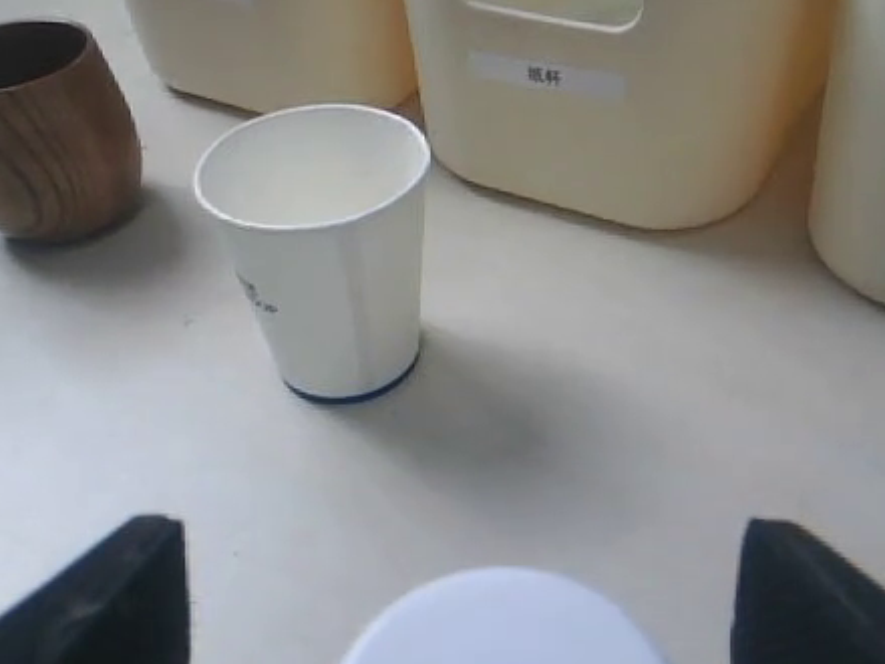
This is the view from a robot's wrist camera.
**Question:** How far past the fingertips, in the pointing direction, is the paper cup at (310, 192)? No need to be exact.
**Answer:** Something like 25 cm.

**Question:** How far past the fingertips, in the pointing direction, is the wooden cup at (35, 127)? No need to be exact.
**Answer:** Something like 28 cm.

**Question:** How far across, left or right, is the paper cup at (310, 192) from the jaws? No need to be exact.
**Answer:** Estimate: 5 cm to the left.

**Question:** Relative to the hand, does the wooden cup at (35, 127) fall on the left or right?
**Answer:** Left, no doubt.

